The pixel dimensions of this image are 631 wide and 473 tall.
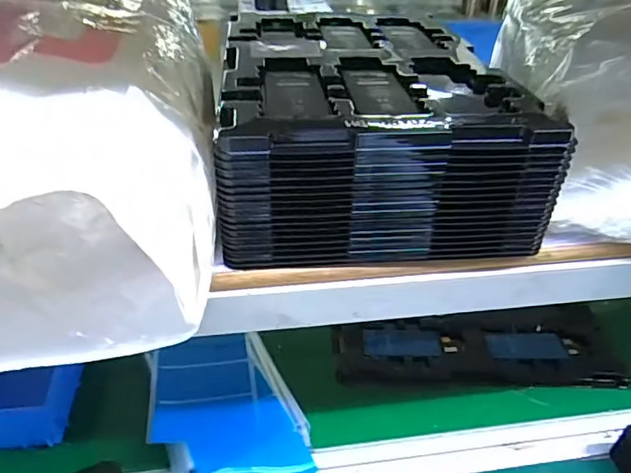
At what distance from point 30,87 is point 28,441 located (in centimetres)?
36.4

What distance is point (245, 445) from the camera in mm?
455

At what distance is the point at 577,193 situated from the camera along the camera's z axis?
395 mm

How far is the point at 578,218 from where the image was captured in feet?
1.261

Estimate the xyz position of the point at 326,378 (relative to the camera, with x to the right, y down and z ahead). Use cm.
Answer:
(1.3, 16.4, 59.1)

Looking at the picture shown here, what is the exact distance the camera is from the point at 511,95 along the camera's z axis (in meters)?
0.375

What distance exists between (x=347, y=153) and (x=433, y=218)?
0.269ft

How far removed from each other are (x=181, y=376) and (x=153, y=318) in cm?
21.8

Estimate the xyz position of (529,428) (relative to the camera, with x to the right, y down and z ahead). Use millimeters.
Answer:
(218, 196, 524)

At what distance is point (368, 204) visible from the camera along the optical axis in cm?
34.8

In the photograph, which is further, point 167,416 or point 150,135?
point 167,416

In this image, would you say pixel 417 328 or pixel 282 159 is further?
pixel 417 328

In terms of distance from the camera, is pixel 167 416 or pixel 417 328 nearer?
pixel 167 416

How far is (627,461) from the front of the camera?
483mm

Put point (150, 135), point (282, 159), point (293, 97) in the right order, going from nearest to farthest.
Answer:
point (150, 135) → point (282, 159) → point (293, 97)

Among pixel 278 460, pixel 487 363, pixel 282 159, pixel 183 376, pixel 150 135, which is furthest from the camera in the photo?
pixel 487 363

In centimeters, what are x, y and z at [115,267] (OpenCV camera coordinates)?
(-12.1, 1.9, 31.0)

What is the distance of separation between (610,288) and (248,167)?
30.3 cm

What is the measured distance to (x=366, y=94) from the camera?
37.7cm

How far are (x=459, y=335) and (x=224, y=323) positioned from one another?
0.348 meters

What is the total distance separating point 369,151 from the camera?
0.324m

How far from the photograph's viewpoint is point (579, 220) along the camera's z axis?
15.10 inches

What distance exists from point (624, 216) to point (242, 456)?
0.365 metres
